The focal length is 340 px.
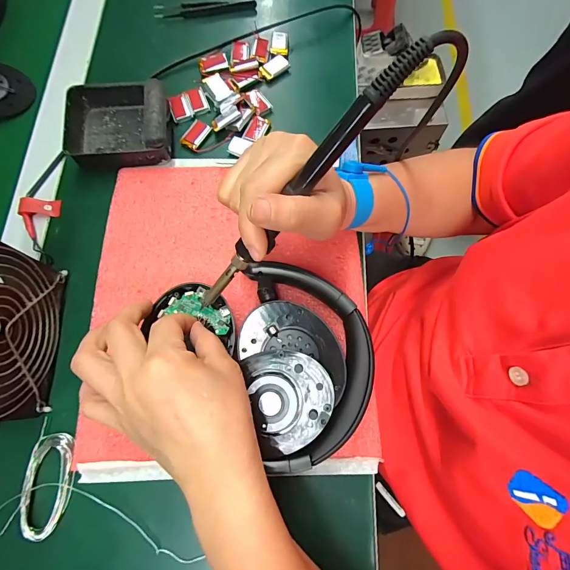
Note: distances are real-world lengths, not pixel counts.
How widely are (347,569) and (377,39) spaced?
25.24 inches

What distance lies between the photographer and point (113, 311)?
0.29m

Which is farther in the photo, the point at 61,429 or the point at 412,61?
the point at 61,429

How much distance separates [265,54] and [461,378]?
0.38 metres

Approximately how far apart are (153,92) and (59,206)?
0.14 meters

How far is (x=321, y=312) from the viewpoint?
0.29 meters

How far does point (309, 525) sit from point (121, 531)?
0.14m

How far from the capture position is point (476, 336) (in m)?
0.25

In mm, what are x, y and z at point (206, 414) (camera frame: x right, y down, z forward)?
(-43, 70, 185)

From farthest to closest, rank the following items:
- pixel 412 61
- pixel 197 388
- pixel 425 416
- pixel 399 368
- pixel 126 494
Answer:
pixel 399 368
pixel 425 416
pixel 126 494
pixel 197 388
pixel 412 61

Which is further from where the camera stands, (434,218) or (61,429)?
(434,218)

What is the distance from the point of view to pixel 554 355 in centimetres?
18.6

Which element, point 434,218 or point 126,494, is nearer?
point 126,494

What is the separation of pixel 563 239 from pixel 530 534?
6.82 inches

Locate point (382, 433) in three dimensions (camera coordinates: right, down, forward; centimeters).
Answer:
(10.0, 15.2, 34.6)

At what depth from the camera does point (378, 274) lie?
20.67 inches

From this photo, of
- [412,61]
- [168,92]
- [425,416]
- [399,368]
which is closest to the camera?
[412,61]

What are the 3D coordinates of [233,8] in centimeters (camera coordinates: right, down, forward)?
(-6.2, -33.2, 40.7)

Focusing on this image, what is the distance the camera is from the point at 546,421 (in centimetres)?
18.9

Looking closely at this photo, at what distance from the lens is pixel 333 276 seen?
0.30 metres

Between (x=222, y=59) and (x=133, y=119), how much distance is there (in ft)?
0.39

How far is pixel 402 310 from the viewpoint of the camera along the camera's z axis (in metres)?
0.40

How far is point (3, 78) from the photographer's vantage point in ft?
1.19
